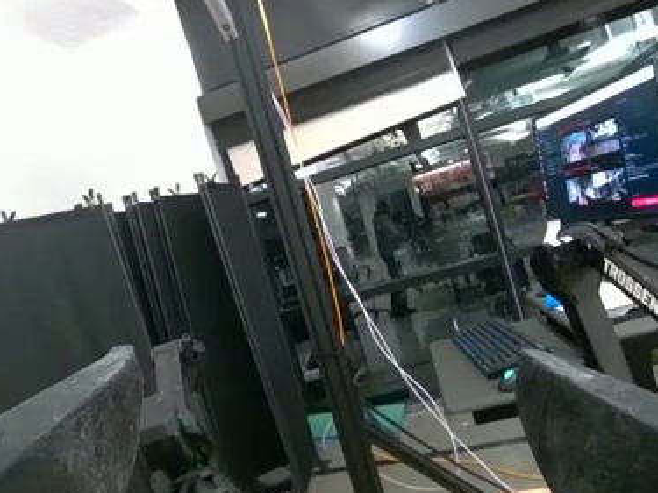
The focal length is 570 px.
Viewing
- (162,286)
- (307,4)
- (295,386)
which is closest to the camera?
(162,286)

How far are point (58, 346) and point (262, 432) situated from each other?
123.1 cm

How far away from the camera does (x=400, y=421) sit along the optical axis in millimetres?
3535

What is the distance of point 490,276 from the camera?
3.663 meters

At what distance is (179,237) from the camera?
2.917m

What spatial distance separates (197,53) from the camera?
3.594m

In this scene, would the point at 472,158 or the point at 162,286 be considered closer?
the point at 162,286

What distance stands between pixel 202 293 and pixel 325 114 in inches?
56.76

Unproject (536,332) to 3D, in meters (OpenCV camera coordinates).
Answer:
(0.553, 0.233, 1.563)

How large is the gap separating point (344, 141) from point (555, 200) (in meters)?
2.127

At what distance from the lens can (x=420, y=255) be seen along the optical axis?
3681 millimetres

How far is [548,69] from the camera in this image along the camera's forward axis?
369.0cm

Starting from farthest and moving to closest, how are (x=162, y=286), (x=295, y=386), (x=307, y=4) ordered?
(x=307, y=4)
(x=295, y=386)
(x=162, y=286)

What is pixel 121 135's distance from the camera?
3300 millimetres

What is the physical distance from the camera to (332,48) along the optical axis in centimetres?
354.0

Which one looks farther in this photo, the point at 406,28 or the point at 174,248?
the point at 406,28

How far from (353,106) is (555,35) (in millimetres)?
1275

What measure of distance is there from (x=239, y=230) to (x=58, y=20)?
1.715 meters

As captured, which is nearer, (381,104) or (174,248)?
(174,248)

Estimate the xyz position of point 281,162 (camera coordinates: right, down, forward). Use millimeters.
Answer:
(-69, -119, 815)

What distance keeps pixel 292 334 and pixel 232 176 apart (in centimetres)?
105.7

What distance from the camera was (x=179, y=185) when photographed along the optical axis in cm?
339.7

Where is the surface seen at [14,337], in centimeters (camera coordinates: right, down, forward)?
(-125.8, 36.4, 216.4)
